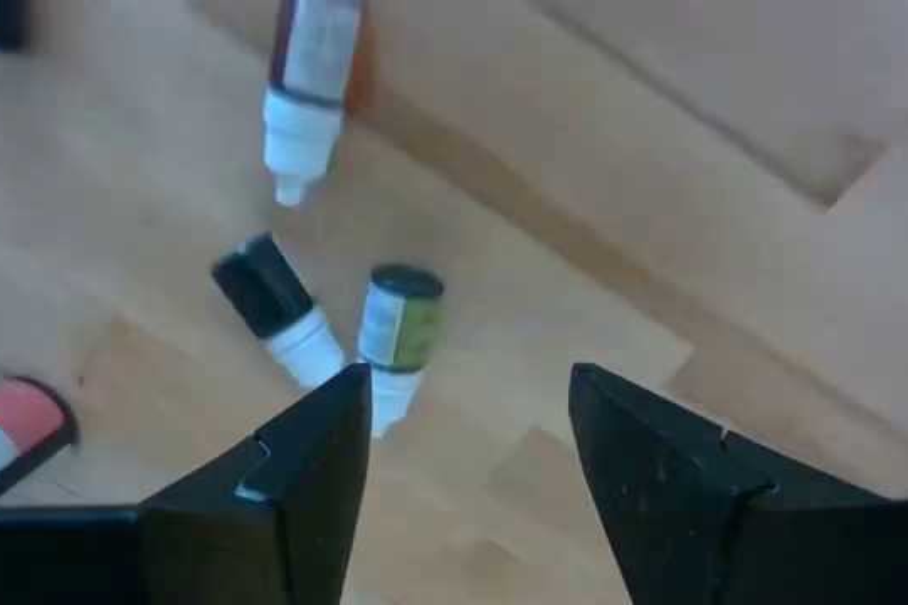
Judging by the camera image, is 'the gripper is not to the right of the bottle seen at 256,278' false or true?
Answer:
false
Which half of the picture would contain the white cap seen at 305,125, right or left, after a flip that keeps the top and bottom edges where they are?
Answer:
right
